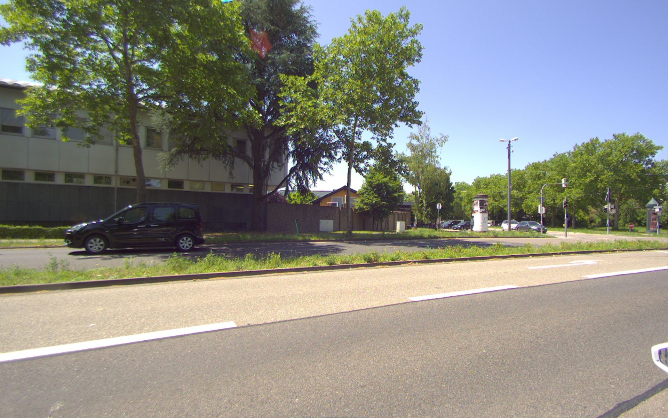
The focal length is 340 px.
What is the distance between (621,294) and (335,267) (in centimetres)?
613

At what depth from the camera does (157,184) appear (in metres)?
24.8

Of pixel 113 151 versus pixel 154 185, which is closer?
pixel 113 151

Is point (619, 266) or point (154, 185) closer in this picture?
point (619, 266)

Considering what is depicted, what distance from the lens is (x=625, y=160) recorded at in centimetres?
5599

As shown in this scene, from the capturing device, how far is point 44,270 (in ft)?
23.0

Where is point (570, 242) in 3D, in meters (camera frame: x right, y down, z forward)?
(11.01, 1.39, 16.11)

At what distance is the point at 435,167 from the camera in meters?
41.4

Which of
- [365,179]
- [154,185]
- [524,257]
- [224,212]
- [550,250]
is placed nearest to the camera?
[524,257]

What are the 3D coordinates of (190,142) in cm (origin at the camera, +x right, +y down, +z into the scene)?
(-947, -426, 2224)

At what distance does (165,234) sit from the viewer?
1233 cm

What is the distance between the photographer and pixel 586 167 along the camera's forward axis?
208ft

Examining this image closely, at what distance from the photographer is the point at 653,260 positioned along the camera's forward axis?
39.1 feet

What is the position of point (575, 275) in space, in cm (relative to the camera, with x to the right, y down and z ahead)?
(599, 153, 857)

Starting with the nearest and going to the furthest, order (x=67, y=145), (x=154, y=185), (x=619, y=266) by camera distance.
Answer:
(x=619, y=266), (x=67, y=145), (x=154, y=185)

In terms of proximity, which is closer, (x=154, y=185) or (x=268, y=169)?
(x=154, y=185)

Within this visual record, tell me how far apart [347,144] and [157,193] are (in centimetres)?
1430

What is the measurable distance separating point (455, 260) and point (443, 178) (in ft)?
106

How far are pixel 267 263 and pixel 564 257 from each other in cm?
1038

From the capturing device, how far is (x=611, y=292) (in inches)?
263

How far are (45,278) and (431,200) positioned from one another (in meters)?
44.0

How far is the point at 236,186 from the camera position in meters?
31.0

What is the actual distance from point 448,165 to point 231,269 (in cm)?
4277
